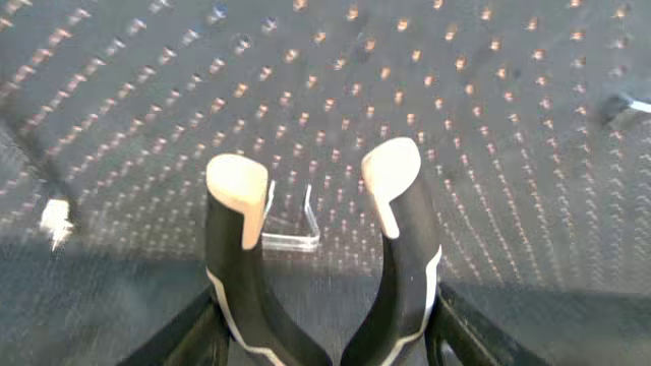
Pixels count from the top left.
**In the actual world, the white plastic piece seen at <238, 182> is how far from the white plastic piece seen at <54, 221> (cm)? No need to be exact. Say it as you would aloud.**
Twenty-nine centimetres.

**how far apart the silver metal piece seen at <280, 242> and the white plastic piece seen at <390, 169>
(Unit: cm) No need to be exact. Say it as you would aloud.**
Twenty-five centimetres.

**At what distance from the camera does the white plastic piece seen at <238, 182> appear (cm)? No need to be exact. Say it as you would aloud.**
Seven centimetres.

